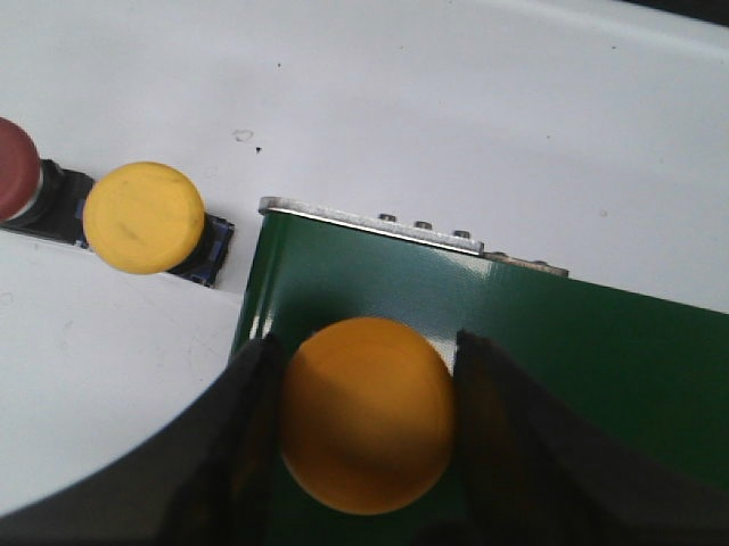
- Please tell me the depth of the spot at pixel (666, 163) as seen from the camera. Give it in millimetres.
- Somewhere near 288 millimetres.
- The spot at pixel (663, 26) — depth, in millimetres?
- Depth: 303 millimetres.
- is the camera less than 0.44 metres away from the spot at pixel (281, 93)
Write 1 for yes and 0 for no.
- 1
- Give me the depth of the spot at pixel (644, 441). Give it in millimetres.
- That's 196 millimetres.
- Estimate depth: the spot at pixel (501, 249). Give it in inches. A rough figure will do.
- 11 inches from the camera.
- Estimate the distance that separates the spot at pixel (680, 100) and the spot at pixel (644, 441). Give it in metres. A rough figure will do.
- I get 0.19 metres.
